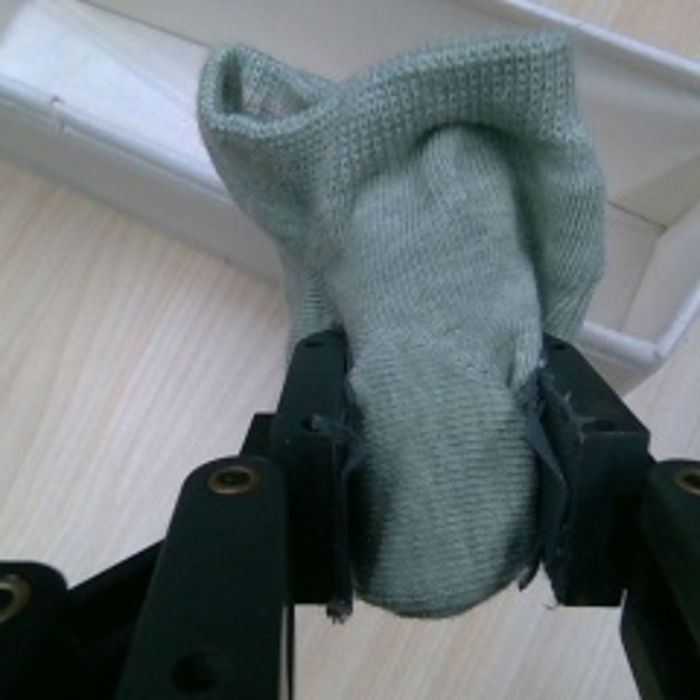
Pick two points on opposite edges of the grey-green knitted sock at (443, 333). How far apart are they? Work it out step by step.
Physical span ≈ 7.5 cm
Endpoints: (380, 66), (504, 585)
Span in pixels = √((504 − 380)² + (585 − 66)²) = 534 px
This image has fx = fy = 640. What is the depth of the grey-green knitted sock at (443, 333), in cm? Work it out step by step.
Distance from the camera = focal length × physical span / span in pixels = 640 × 7.5 / 534 = 9.0 cm
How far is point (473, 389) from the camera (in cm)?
9.0
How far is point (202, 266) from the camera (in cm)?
31.5
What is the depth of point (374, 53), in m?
0.28
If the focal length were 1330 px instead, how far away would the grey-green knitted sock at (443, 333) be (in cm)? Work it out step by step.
Distance from the camera = focal length × physical span / span in pixels = 1330 × 7.5 / 534 = 18.7 cm
